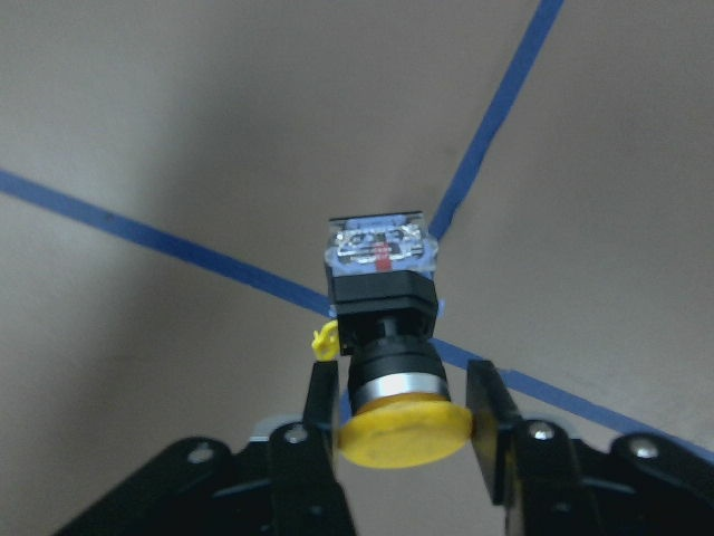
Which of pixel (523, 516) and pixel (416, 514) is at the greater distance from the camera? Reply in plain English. Probably pixel (416, 514).
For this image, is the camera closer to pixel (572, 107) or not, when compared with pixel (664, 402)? Yes
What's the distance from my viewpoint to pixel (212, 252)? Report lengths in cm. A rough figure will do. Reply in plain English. 24 cm or so.
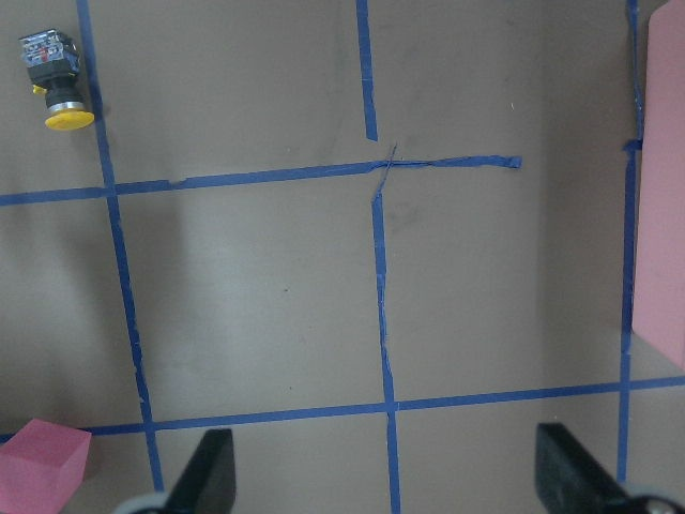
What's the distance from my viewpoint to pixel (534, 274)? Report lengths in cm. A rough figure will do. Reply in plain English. 48 cm or so.
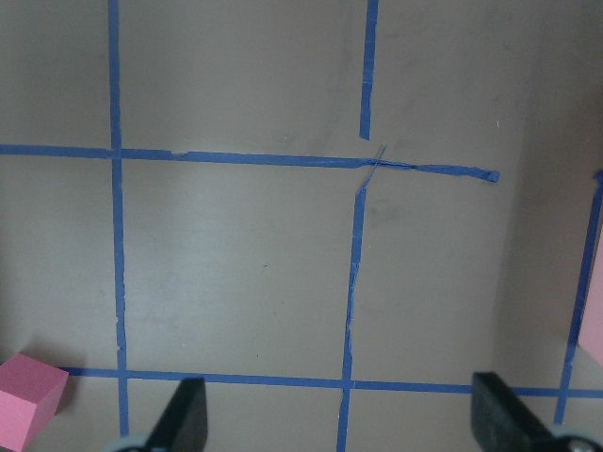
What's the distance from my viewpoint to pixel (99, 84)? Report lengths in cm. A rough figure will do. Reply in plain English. 42 cm or so.
